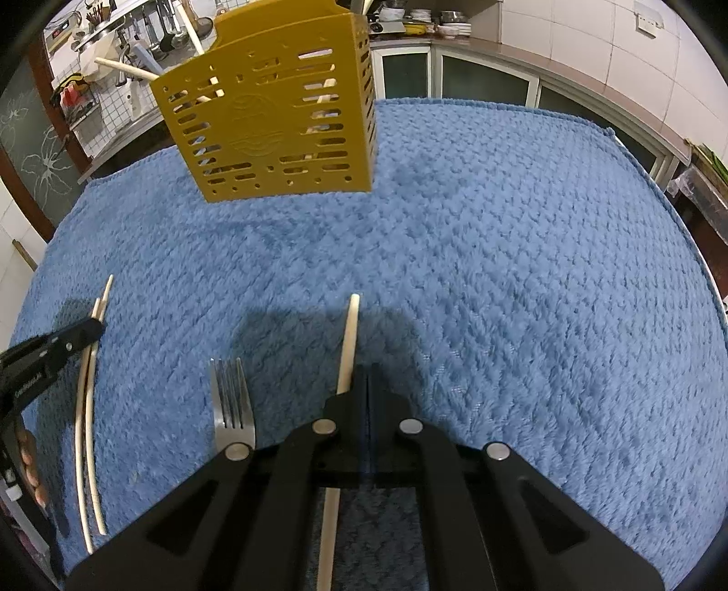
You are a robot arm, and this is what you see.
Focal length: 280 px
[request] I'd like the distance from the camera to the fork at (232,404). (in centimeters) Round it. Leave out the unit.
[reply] 12
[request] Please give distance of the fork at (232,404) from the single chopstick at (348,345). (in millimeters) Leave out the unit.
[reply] 67
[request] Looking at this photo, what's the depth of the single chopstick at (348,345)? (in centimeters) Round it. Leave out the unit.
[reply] 13
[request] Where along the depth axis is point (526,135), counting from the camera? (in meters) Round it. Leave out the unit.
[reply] 0.24
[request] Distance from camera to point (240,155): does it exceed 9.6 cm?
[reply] yes
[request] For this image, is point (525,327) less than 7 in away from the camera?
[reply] yes
